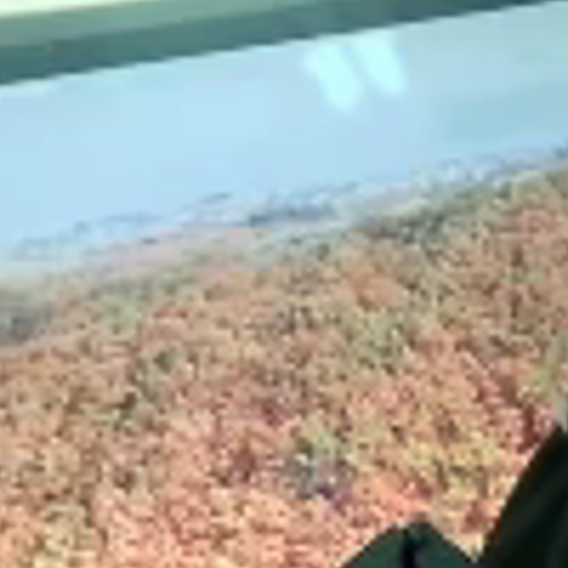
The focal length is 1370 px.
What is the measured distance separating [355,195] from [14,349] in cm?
21.8

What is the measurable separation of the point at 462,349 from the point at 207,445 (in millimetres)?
146

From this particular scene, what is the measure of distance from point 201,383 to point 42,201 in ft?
0.61

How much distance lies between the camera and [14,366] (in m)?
0.75

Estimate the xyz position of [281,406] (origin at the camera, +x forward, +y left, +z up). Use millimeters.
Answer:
(702, 1, -63)

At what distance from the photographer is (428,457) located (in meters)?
0.67

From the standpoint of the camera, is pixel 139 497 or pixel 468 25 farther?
pixel 468 25

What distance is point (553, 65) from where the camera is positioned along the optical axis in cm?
89.8

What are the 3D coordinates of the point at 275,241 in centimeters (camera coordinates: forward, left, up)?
(79.3, 0.5, 2.5)

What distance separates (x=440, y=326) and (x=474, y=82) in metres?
0.22

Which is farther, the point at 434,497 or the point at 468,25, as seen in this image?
the point at 468,25

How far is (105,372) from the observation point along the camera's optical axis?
0.73 metres

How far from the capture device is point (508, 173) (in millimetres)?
825

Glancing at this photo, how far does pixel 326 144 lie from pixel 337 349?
6.84 inches

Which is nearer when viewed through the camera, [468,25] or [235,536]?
[235,536]

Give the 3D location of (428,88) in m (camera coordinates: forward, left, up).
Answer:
(0.889, -0.094, 0.127)

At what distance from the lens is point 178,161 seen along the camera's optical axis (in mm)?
851

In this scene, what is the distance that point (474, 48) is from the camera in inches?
36.07

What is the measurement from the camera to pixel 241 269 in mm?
779

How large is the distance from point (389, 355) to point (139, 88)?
0.950 feet

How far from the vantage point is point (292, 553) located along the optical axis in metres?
0.64
